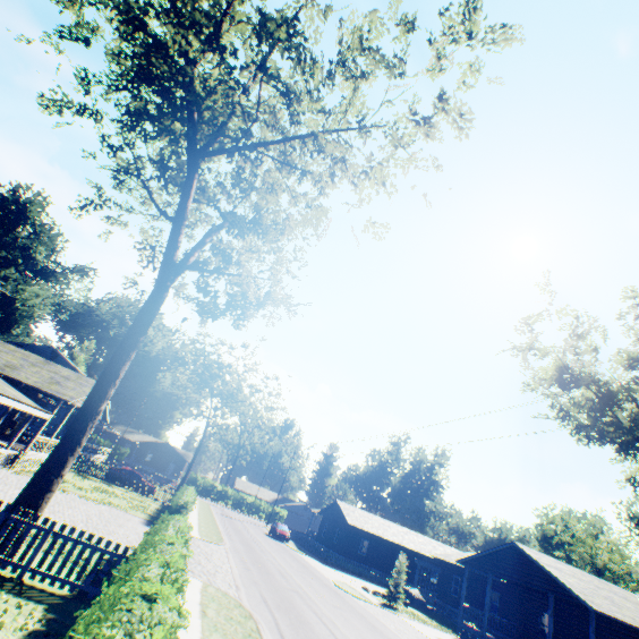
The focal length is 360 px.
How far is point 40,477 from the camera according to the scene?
9.83m

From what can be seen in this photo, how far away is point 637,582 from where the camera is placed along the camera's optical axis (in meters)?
59.8

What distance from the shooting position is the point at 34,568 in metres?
8.90

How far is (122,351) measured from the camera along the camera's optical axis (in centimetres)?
1153

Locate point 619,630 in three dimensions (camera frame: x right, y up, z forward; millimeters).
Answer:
(17799, -18433, 20815)

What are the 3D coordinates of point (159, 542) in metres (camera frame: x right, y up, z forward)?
(-3.96, -5.53, 9.11)

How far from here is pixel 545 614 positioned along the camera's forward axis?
2747 cm

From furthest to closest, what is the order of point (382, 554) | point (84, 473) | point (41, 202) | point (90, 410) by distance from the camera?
point (41, 202), point (382, 554), point (84, 473), point (90, 410)

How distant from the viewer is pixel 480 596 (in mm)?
30558

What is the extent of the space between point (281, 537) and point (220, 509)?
52.8 feet

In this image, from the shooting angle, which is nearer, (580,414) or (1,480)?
(1,480)

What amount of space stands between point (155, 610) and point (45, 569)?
245 inches

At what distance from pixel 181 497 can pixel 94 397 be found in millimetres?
16306

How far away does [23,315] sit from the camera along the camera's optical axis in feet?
165

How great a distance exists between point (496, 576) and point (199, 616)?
24.5 m

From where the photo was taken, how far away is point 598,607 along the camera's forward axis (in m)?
18.1

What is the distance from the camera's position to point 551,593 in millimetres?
20519

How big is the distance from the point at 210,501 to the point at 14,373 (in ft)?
164

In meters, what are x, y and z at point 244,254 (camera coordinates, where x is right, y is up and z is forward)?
(-3.11, 2.72, 15.24)

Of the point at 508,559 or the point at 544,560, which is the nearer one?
the point at 544,560

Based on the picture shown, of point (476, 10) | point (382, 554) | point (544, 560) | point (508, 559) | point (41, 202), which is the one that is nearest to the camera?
point (476, 10)

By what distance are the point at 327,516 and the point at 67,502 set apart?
128ft

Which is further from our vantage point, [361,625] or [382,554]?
[382,554]
